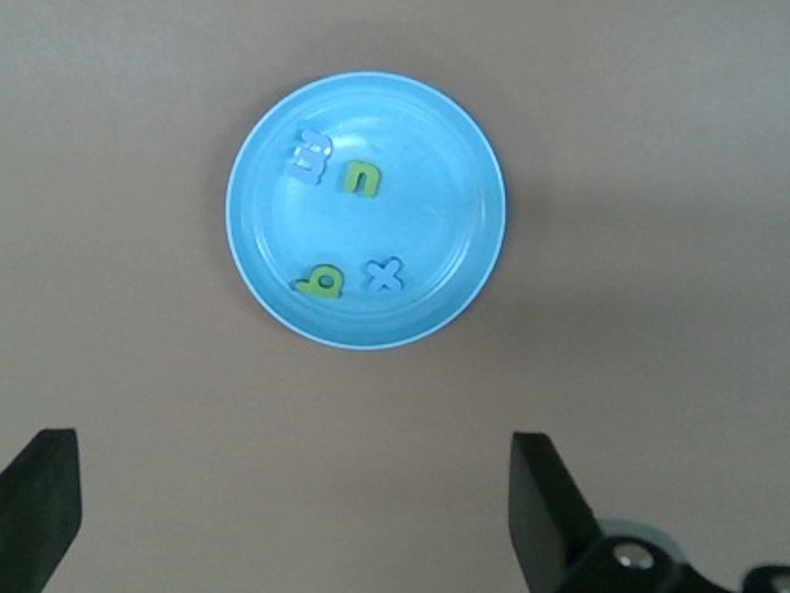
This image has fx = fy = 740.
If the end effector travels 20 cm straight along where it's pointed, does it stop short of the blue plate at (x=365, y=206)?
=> yes
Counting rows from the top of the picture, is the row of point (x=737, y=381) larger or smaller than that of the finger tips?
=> smaller
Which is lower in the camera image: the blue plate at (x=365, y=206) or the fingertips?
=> the fingertips
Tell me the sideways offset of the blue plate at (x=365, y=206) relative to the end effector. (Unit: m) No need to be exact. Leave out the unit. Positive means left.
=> -0.03
